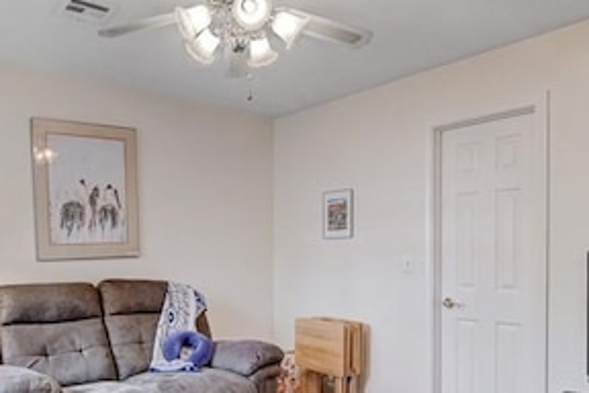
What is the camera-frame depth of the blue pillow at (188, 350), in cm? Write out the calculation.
Opposite edges: (162, 350), (214, 350)
True span across the line of sight ≈ 32.8 cm
Apparent span = 214 − 162 = 52 px
Focal length ≈ 530 px
Depth = focal length × true span ÷ apparent span = 530 × 32.8 ÷ 52 = 334.3 cm
